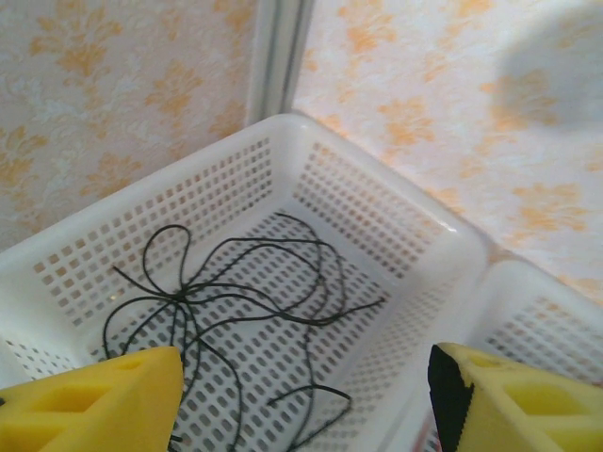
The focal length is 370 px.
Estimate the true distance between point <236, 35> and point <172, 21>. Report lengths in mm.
74 mm
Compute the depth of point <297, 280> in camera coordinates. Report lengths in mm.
398 mm
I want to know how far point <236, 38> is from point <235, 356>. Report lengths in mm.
291 mm
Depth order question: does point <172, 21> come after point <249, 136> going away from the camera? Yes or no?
no
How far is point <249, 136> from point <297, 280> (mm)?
159 mm
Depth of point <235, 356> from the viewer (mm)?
335 mm
